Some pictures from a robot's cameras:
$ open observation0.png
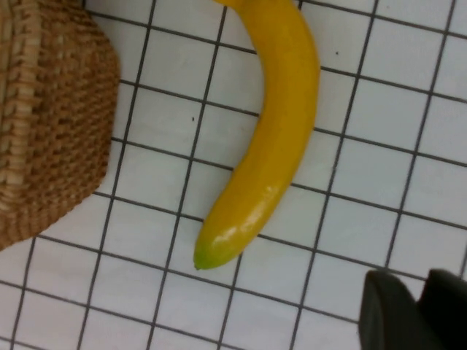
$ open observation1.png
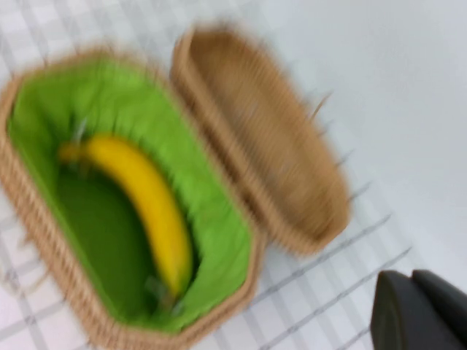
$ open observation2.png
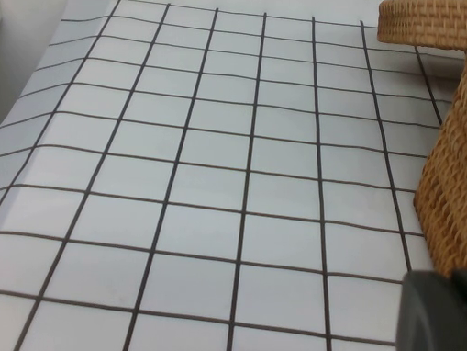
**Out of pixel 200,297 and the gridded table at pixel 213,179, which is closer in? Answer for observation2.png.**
pixel 200,297

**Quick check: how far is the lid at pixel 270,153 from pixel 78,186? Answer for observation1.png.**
230 millimeters

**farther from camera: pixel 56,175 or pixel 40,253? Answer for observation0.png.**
pixel 40,253

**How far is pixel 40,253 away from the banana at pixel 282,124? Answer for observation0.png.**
202 millimeters

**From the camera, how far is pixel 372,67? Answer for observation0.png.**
309 millimeters

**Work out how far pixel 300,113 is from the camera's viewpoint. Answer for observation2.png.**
509 millimeters

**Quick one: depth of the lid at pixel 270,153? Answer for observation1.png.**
555 millimeters

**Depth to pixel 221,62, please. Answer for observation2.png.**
565 millimeters

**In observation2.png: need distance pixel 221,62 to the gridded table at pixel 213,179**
181 millimeters

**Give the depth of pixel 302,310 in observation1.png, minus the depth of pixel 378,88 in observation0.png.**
215 millimeters

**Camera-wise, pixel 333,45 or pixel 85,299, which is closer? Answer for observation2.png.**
pixel 85,299

